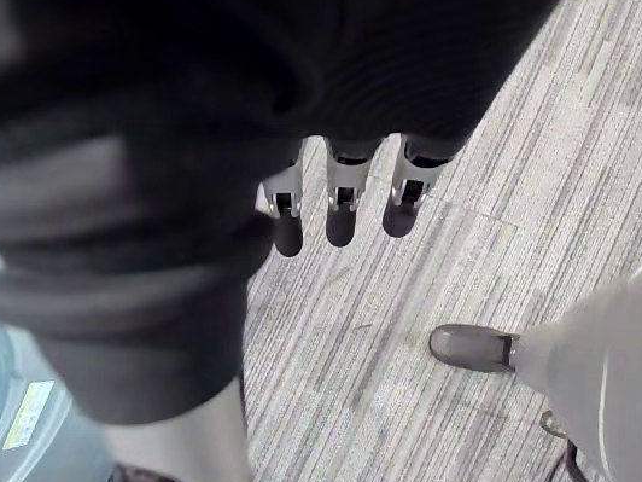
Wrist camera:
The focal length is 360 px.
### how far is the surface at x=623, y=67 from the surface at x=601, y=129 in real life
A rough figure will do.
About 117 millimeters.

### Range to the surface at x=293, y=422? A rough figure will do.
About 586 millimeters.

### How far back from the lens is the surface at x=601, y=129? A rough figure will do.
About 592 millimeters.

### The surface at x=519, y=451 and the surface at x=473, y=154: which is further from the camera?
The surface at x=473, y=154.

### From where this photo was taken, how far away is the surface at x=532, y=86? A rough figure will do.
About 636 millimeters.

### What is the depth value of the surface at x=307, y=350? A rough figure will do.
About 611 millimeters.

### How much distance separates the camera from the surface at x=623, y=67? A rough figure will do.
About 608 millimeters.

